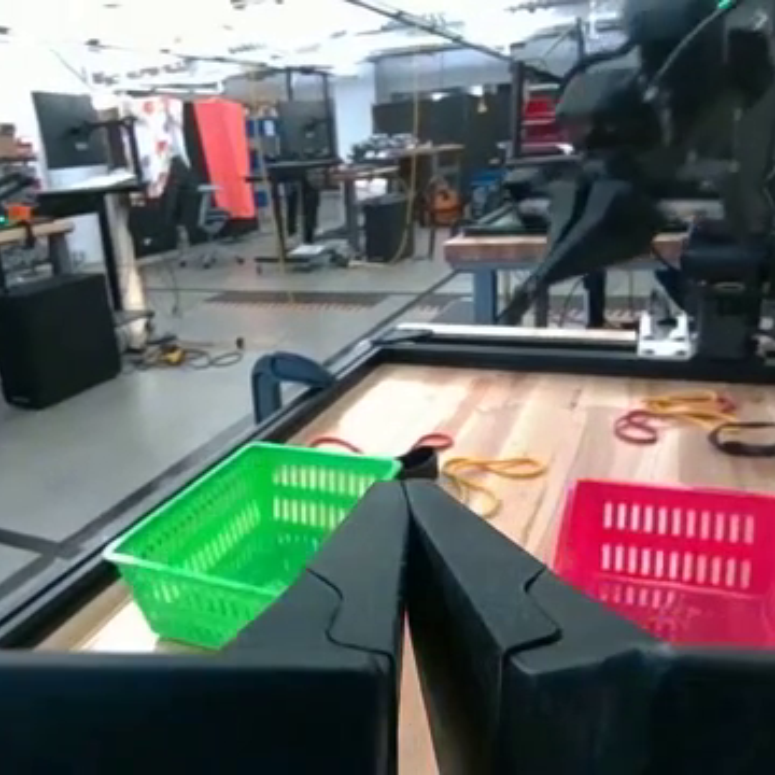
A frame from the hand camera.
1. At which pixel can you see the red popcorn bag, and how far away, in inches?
I don't see the red popcorn bag anywhere in the frame.
2. Do you see a green basket anywhere? Reply YES or NO.
YES.
